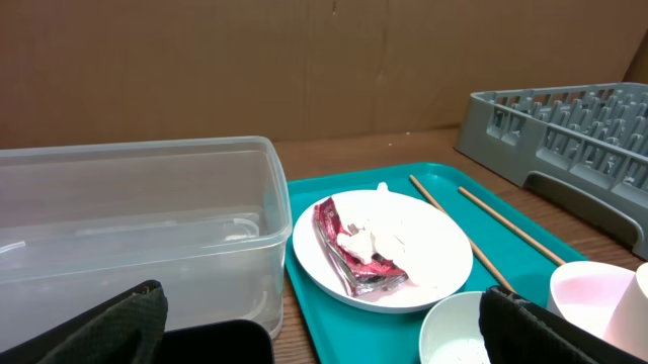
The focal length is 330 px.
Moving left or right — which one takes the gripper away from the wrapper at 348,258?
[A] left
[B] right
[A]
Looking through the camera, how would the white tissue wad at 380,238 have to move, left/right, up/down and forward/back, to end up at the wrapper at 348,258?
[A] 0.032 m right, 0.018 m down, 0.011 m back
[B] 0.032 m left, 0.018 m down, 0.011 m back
[B]
